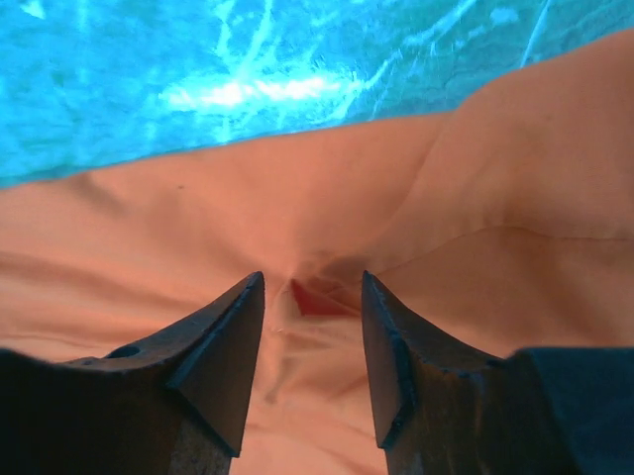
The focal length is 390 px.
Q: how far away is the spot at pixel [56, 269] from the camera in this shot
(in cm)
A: 20.6
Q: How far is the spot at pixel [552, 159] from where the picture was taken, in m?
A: 0.133
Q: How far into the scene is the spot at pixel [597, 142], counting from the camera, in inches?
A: 5.0
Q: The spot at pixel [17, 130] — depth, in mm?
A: 201
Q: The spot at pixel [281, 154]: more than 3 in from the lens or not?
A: yes
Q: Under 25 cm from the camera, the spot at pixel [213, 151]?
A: yes
